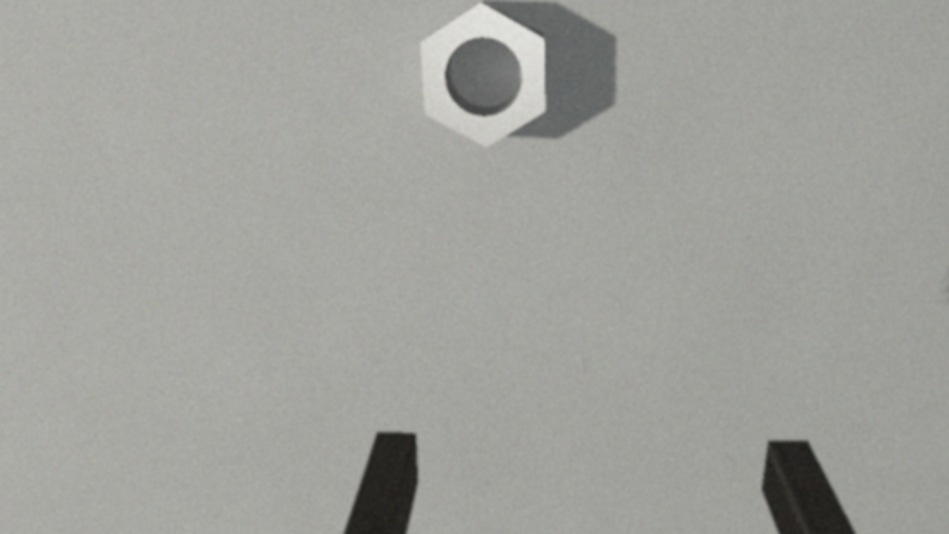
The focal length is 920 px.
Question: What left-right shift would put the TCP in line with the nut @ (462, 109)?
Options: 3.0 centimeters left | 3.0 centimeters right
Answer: 3.0 centimeters left

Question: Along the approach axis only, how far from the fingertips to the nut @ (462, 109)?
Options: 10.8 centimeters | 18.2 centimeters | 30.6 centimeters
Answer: 10.8 centimeters

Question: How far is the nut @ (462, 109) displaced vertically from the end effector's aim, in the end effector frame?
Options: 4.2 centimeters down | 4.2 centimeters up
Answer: 4.2 centimeters up

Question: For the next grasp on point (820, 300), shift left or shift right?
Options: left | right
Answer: right

